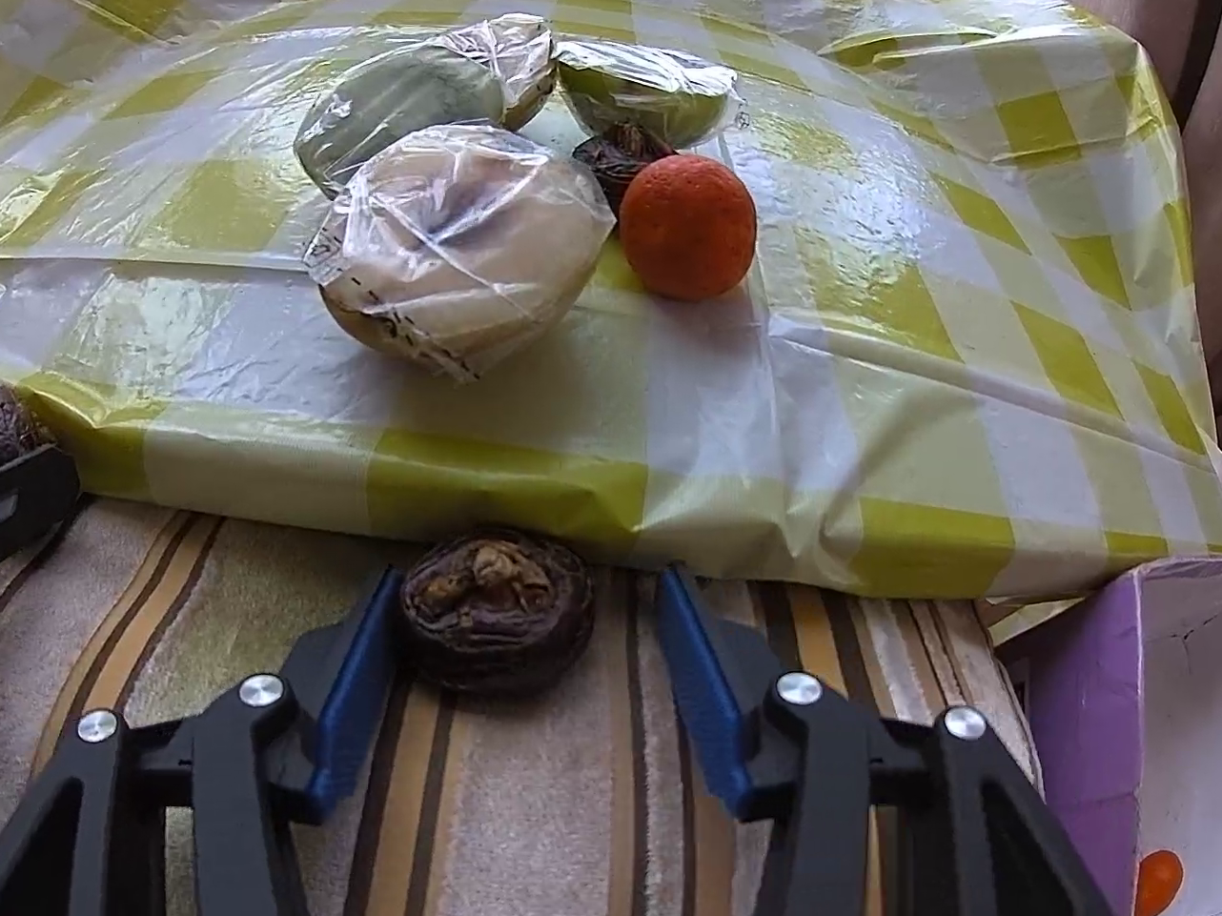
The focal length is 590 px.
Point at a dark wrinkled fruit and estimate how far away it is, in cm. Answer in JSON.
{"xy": [496, 607], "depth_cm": 10.1}
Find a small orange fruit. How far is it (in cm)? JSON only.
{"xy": [686, 216], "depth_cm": 13.3}
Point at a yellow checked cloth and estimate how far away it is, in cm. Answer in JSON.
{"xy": [951, 388], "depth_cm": 14.9}
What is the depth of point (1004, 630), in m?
0.134
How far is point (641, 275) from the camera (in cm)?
15.0
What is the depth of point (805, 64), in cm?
33.5
